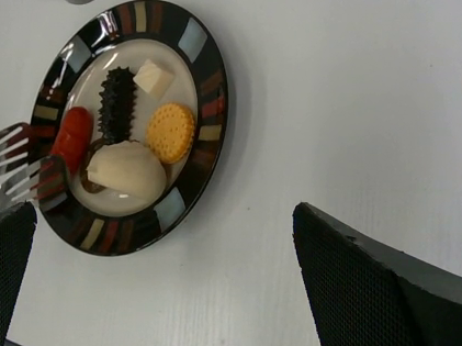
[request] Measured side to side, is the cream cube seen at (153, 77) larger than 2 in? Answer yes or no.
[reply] No
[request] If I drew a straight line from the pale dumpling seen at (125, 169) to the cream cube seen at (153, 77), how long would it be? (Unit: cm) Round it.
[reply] 9
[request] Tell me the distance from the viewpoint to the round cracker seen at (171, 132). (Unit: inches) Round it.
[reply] 13
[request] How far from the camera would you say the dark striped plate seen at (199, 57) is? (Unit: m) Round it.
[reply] 0.34
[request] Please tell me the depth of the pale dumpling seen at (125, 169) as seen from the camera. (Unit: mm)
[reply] 307
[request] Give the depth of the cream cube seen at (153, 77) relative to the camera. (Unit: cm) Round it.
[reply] 36
